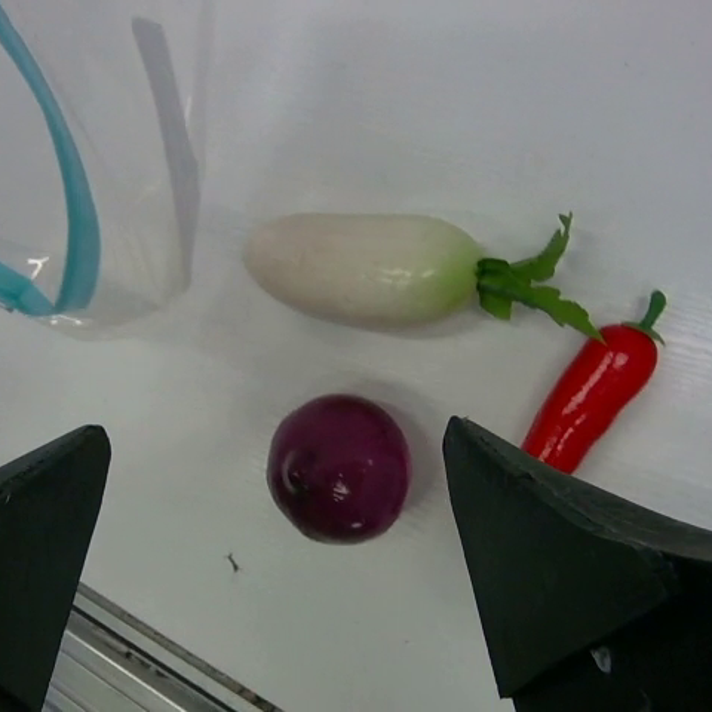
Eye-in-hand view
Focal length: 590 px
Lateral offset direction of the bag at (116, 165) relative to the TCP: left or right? Left.
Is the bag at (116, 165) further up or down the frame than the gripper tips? Up.
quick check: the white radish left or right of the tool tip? Right.
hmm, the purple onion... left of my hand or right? Right.
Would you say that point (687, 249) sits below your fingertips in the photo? No.
